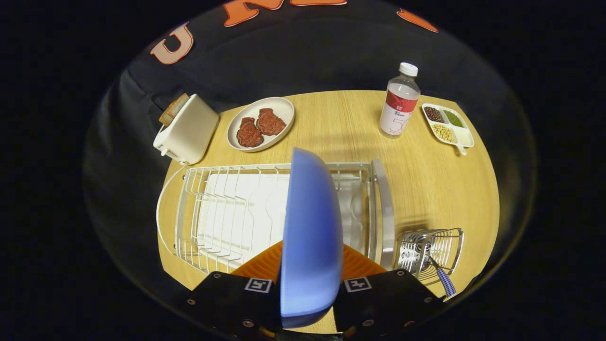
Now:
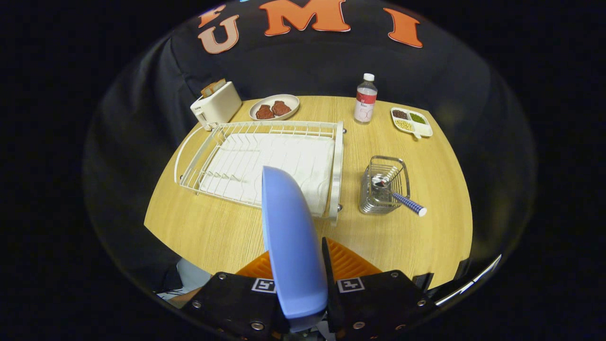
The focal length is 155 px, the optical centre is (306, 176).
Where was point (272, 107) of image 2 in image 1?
[258, 122]
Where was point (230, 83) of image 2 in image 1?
[194, 97]
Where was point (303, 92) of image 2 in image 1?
[297, 87]
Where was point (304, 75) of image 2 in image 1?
[292, 66]
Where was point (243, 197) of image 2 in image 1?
hidden
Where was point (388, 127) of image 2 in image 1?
[425, 138]
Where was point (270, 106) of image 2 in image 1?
[254, 119]
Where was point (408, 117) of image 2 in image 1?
[444, 119]
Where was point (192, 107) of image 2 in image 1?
[155, 144]
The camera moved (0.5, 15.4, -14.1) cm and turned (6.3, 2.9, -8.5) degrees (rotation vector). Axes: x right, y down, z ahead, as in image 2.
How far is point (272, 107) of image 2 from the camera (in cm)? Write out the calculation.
Same point in image 1: (258, 122)
Lens distortion: too large to triangulate
Estimated depth ≈ 52.2 cm
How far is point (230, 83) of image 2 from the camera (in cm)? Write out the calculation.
Same point in image 1: (194, 97)
Lens distortion: too large to triangulate
Estimated depth ≈ 45.7 cm
